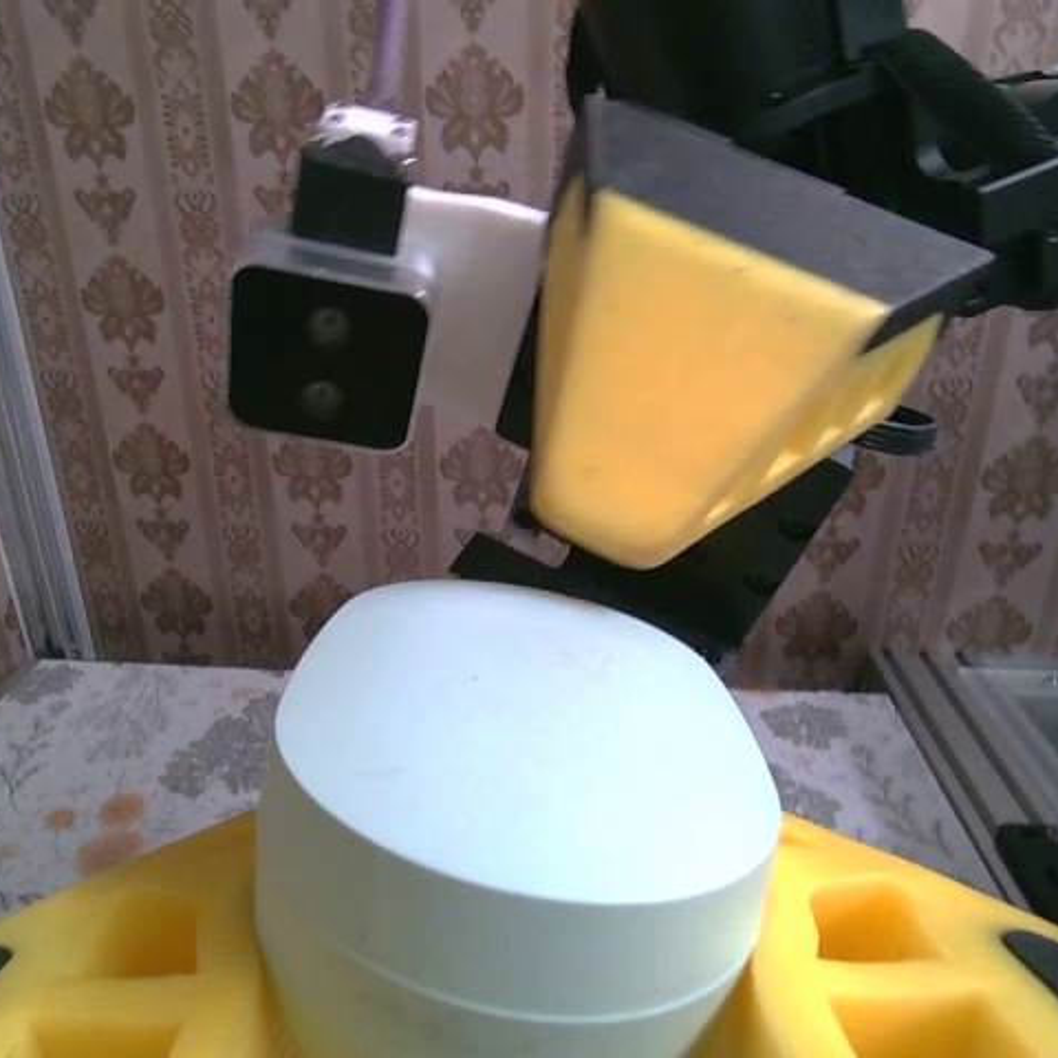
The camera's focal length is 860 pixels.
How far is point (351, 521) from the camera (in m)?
0.73
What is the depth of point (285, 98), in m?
0.60
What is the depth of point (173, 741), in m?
0.63
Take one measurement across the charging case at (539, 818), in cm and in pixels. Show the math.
True size ≈ 3.8 cm
Opposite edges: (258, 818), (779, 818)
Size in pixels = 779 − 258 = 521 px
